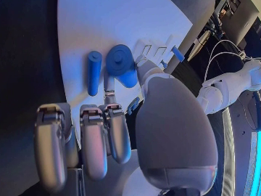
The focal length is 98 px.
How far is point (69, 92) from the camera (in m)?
0.107
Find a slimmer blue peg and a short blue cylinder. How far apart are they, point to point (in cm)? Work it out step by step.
Slimmer blue peg: pixel (94, 71), depth ≈ 9.4 cm
Short blue cylinder: pixel (121, 64), depth ≈ 11.8 cm
Difference across the image ≈ 2.7 cm
Depth difference = 11.8 - 9.4 = 2.4 cm
Total distance = sqrt(difference across the image^2 + depth difference^2) = sqrt(2.7^2 + 2.4^2) = 3.6 cm
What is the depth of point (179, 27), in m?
0.220
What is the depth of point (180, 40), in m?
0.293
